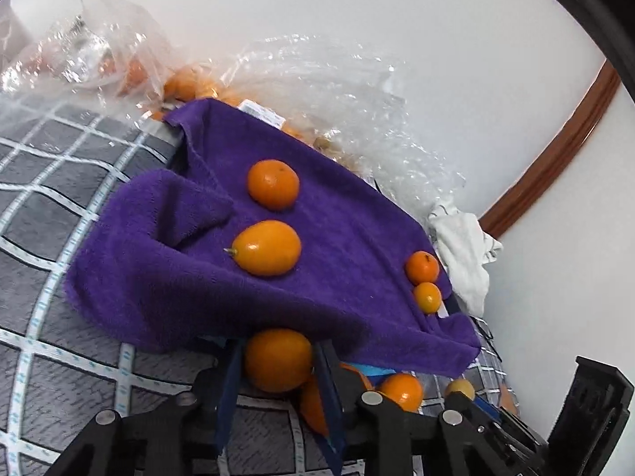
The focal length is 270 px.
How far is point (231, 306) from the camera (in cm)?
11.0
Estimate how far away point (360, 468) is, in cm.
12.3
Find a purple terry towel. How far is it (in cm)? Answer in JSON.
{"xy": [326, 245], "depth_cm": 23.0}
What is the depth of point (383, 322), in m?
0.151
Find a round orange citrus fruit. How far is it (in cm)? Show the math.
Location: (277, 360)
Opposite edges: (276, 394), (279, 328)
Span in the image = √((279 - 276)² + (394 - 328)²) = 66 px
Physical span ≈ 3.0 cm
Distance = focal length · physical span / span in the image = 270 · 3.0 / 66 = 12.3 cm
